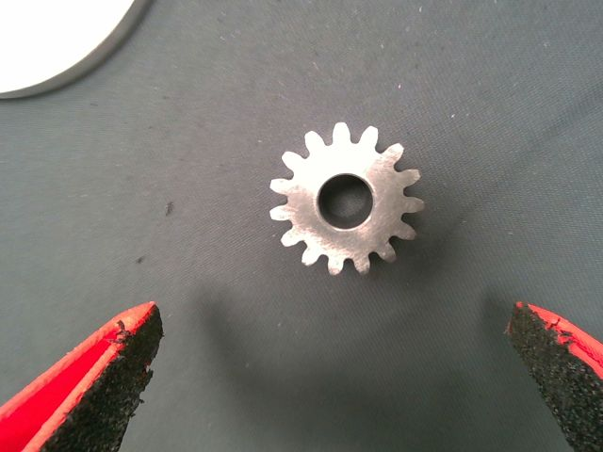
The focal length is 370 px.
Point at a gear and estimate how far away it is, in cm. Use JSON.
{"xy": [346, 157], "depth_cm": 9.4}
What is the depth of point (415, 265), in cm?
12.2
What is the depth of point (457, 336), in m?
0.12
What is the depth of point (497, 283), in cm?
12.1
